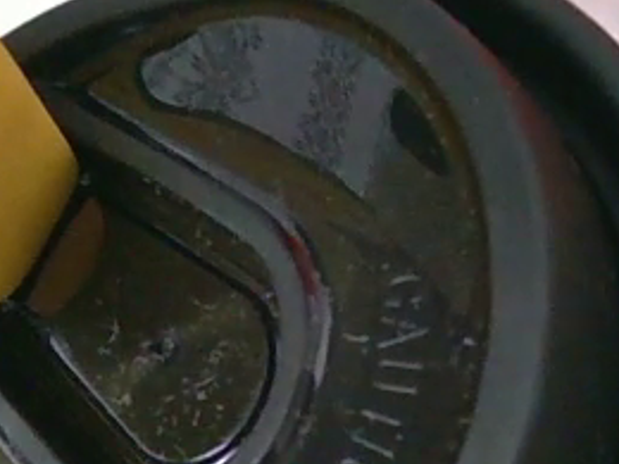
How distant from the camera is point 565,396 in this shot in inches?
2.65

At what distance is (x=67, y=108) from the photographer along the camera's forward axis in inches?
3.90

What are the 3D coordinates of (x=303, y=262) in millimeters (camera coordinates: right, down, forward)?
(0, 3, 81)

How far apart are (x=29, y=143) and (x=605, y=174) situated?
5.1 cm

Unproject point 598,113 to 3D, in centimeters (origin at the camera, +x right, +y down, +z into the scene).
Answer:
(2.7, -1.1, 8.7)

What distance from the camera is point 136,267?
9.3 centimetres

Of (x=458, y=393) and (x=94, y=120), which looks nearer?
(x=458, y=393)

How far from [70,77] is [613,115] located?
0.056 metres

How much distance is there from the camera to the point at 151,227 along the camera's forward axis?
9.3 cm

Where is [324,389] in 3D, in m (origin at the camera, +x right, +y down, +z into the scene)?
(0.001, 0.013, 0.075)

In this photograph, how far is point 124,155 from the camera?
0.307ft

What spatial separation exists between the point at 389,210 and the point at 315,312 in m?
0.011

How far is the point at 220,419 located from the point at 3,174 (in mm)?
27

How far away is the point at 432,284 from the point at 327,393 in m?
0.012

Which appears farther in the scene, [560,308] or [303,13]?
[303,13]

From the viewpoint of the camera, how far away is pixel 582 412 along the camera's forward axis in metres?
0.069

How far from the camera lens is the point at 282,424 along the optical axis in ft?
0.246

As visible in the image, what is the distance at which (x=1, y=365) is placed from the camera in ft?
0.298

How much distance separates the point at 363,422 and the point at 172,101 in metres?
0.040

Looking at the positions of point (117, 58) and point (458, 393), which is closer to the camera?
point (458, 393)

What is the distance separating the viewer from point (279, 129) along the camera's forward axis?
88 mm
